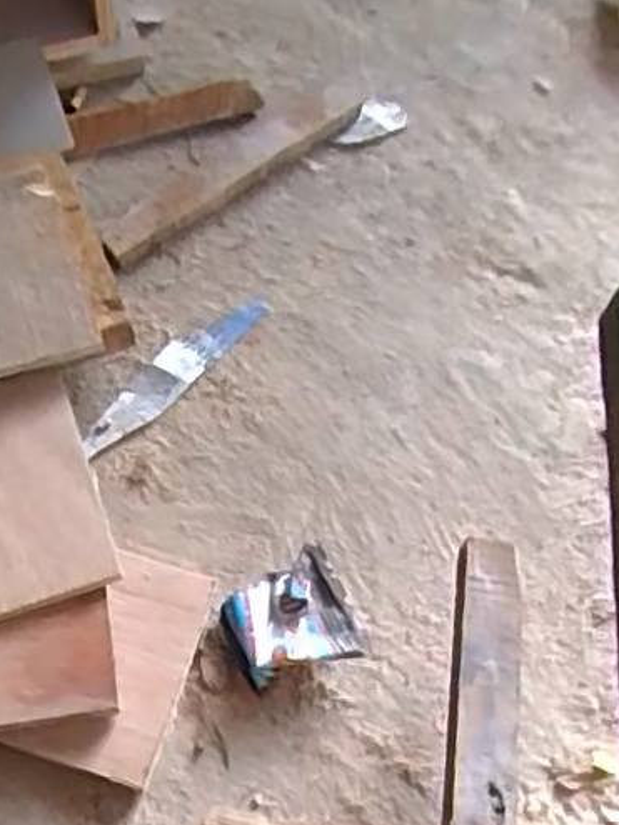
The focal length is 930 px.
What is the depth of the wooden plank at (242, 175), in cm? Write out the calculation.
Endpoints: (104, 250), (393, 102)
Real size: about 25.3 cm
Apparent size = sqrt((393 - 104)^2 + (250 - 102)^2) = 325 px
Depth = focal length * real size / apparent size = 930 * 25.3 / 325 = 72.4 cm
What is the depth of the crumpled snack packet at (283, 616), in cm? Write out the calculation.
Endpoints: (231, 643), (344, 592)
Real size: about 7.2 cm
Apparent size = sqrt((344 - 231)^2 + (643 - 592)^2) = 124 px
Depth = focal length * real size / apparent size = 930 * 7.2 / 124 = 54.0 cm
